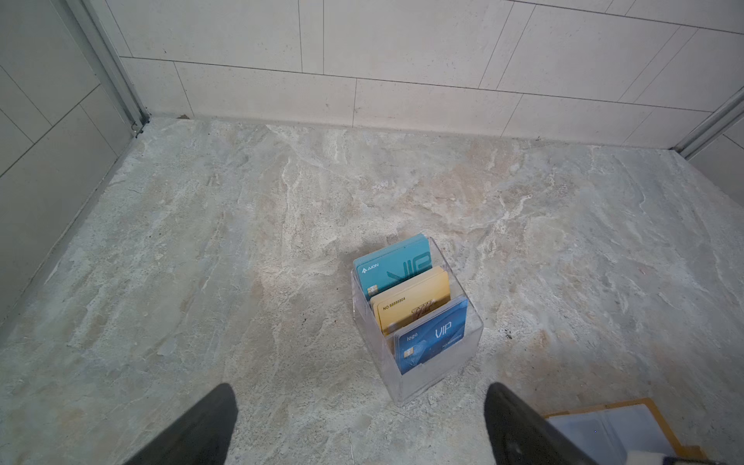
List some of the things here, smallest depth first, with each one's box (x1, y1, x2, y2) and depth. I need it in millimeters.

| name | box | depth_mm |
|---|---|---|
| clear plastic card holder | [351, 238, 483, 406] | 242 |
| blue VIP card | [393, 296, 468, 374] | 252 |
| gold card | [370, 266, 450, 336] | 252 |
| blue VIP card | [353, 234, 432, 300] | 260 |

